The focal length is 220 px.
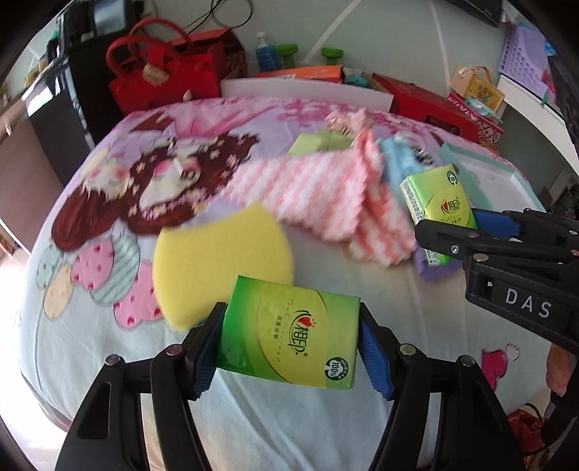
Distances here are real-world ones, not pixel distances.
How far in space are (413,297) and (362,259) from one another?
0.187 feet

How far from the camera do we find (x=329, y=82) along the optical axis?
1.288ft

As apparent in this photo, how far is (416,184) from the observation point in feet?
0.409

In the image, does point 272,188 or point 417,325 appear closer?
point 417,325

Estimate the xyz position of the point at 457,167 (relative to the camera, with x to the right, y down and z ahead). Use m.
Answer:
(0.279, -0.134, 0.271)

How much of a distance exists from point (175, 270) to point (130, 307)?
6.8 centimetres

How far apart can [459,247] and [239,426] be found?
0.170 m

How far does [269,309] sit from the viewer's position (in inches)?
3.92

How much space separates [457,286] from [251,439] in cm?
22.2

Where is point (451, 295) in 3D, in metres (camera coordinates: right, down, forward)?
(0.155, 0.044, 0.167)

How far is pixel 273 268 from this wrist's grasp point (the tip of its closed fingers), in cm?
2.7

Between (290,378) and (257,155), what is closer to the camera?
(290,378)

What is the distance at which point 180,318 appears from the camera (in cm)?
12.5

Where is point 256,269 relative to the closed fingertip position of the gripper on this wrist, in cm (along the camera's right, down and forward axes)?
(-2.0, -2.2, 1.1)

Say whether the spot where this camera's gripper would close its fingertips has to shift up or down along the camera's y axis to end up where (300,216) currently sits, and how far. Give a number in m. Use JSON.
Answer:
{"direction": "up", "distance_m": 0.062}

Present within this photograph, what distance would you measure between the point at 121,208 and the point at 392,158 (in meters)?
0.300

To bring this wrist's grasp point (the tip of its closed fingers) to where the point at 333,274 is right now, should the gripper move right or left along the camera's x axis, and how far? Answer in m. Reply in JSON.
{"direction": "right", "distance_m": 0.036}

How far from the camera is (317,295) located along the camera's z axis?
0.343 feet

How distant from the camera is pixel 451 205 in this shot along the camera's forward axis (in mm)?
119

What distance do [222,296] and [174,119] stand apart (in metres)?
0.381

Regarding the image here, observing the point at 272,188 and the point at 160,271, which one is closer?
the point at 160,271

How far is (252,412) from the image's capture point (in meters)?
0.117

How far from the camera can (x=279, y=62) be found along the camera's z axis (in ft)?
1.758

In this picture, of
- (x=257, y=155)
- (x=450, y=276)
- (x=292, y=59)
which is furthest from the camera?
(x=292, y=59)

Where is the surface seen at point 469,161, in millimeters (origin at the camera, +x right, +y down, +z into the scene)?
(369, -179, 314)

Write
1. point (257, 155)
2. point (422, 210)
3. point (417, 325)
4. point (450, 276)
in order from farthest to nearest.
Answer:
1. point (257, 155)
2. point (450, 276)
3. point (417, 325)
4. point (422, 210)

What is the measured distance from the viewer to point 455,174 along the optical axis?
12.3cm
